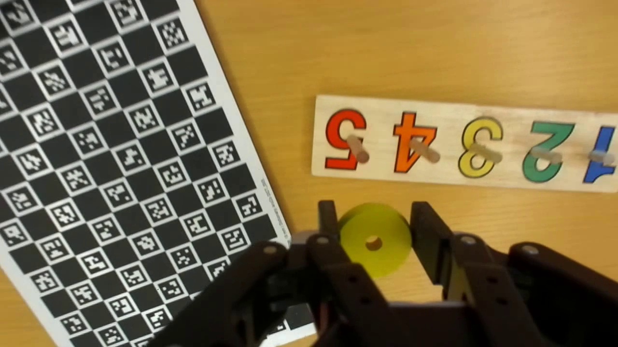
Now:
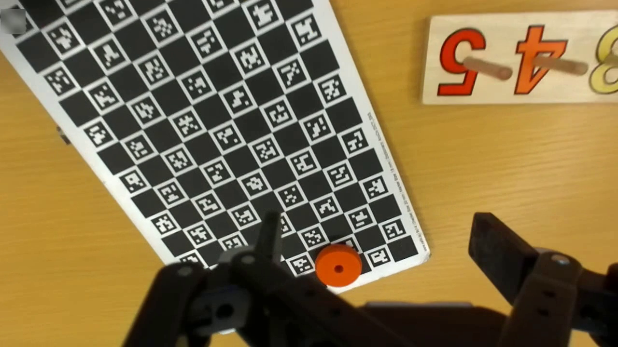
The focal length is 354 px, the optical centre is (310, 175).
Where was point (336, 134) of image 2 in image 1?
[230, 198]
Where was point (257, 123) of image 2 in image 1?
[150, 182]
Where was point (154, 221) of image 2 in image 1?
[34, 278]
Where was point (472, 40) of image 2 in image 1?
[354, 120]
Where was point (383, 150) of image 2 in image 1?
[276, 216]
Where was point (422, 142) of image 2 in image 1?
[316, 209]
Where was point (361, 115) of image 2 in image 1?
[255, 181]
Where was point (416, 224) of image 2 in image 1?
hidden
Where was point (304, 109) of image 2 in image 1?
[198, 171]
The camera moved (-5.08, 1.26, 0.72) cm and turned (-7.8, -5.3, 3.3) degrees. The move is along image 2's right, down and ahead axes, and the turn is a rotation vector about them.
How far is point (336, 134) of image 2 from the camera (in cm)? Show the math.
Same point in image 1: (230, 198)
Lens distortion: small
Corrected for the turn = (230, 198) rotated by (7.8, 5.3, -3.3) degrees = (264, 153)
Parallax in x = 264 − 336 = -72 px
Pixels from centre = 264 − 310 = -46 px
Depth = (focal length × move right − pixels from centre × move ahead) ÷ parallax = (354 × (-5.08) − (-46) × 0.72) ÷ (-72) = (-1798.32 − (-33.12)) ÷ (-72) = -1765.2 ÷ (-72) = 24.5 cm
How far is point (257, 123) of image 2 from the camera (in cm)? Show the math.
Same point in image 1: (150, 182)
Lens distortion: small
Corrected for the turn = (150, 182) rotated by (7.8, 5.3, -3.3) degrees = (187, 142)
Parallax in x = 187 − 257 = -70 px
Pixels from centre = 187 − 310 = -123 px
Depth = (focal length × move right − pixels from centre × move ahead) ÷ parallax = (354 × (-5.08) − (-123) × 0.72) ÷ (-70) = (-1798.32 − (-88.56)) ÷ (-70) = -1709.76 ÷ (-70) = 24.4 cm
